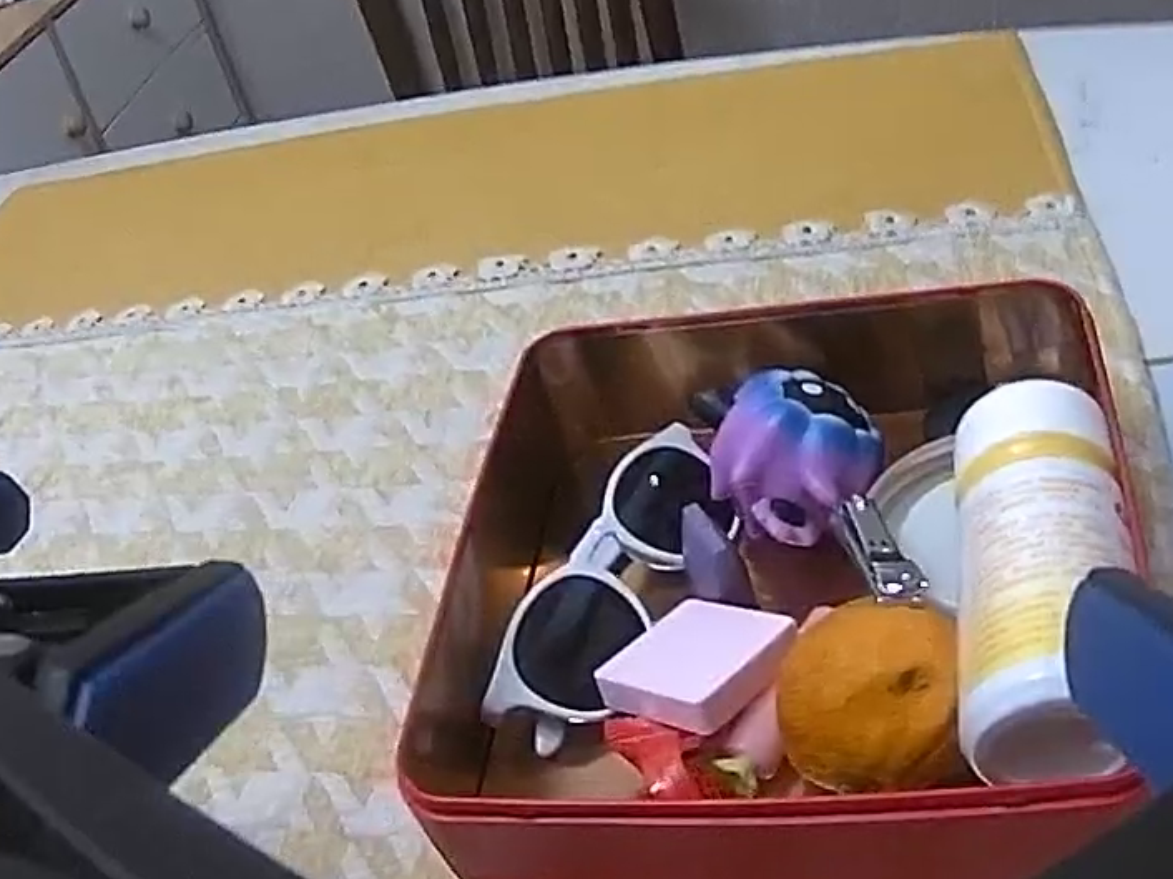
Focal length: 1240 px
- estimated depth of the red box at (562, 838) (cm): 26.4
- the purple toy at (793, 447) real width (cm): 4.3
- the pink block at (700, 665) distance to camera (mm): 317
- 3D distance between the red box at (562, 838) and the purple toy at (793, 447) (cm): 13.5
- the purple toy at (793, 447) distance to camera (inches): 13.9
